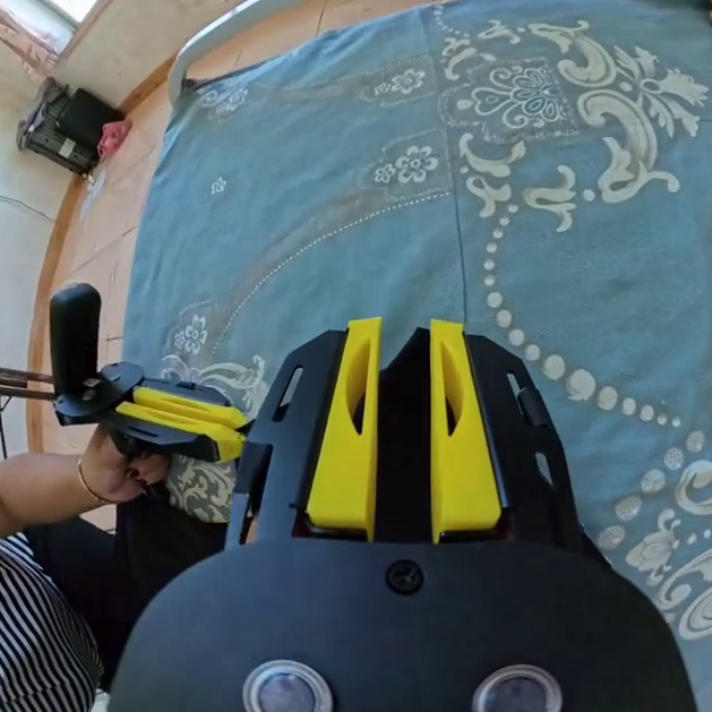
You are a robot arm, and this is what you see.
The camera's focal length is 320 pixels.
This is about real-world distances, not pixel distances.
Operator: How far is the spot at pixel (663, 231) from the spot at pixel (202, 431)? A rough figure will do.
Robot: About 16 in.
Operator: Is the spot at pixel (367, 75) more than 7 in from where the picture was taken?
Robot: Yes.
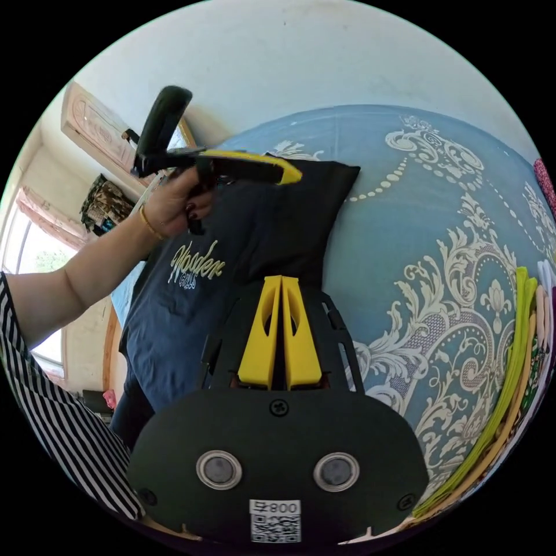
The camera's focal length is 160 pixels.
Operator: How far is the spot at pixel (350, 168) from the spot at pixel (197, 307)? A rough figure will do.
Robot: About 15 in.
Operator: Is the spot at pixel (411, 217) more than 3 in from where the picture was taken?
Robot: Yes.
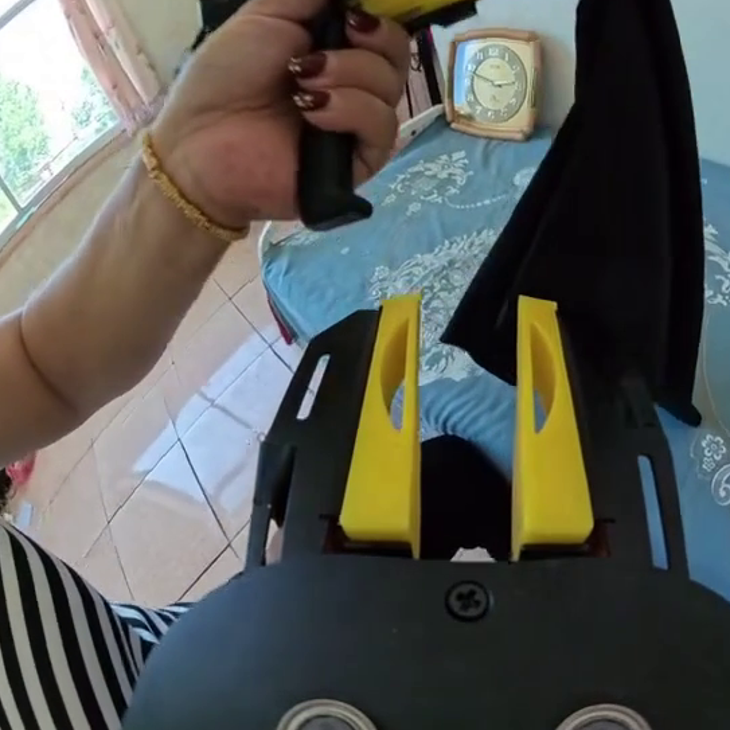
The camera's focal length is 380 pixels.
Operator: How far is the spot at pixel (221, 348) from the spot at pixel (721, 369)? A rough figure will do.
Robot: About 84 in.
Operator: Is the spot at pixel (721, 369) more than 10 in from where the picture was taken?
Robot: Yes.
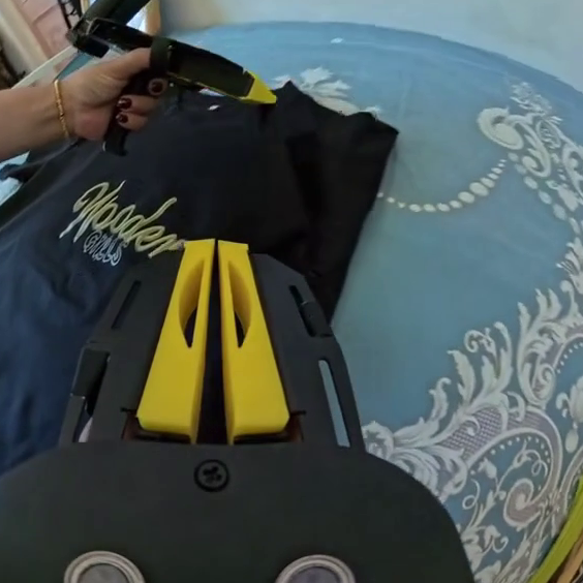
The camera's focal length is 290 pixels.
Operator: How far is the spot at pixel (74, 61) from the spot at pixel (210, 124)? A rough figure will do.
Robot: About 38 in.
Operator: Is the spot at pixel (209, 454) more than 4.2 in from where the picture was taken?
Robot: No.
